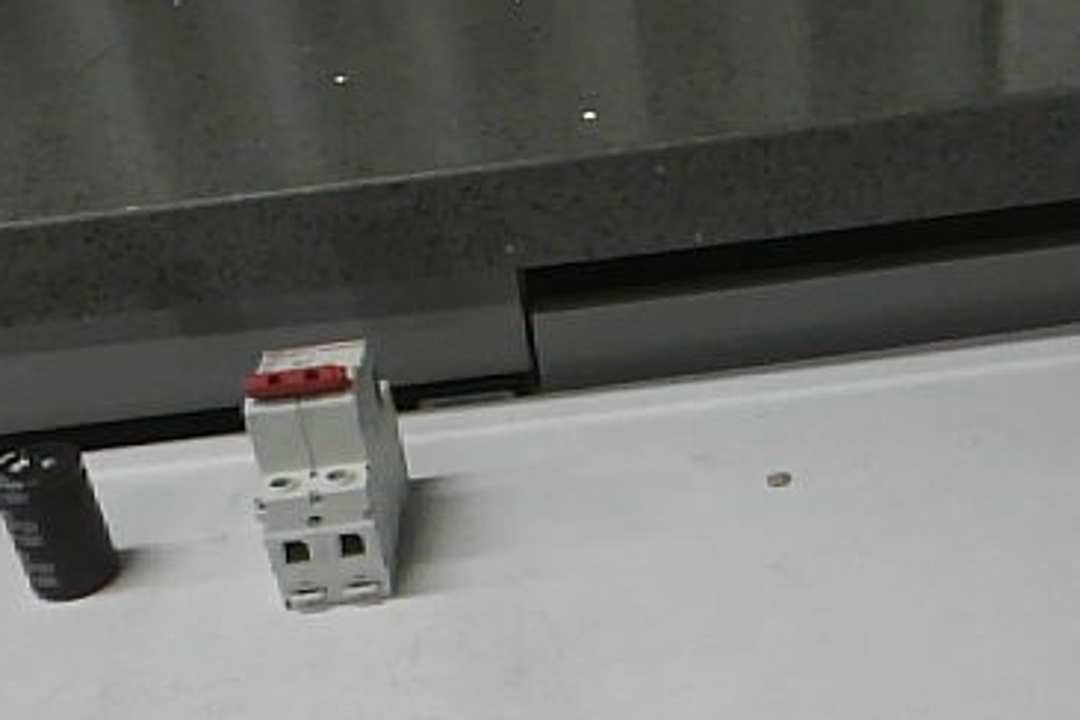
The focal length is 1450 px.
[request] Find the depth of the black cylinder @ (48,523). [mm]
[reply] ~475 mm.
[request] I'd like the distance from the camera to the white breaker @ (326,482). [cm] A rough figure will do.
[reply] ~45 cm.
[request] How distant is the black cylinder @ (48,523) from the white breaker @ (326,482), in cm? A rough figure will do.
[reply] ~10 cm.
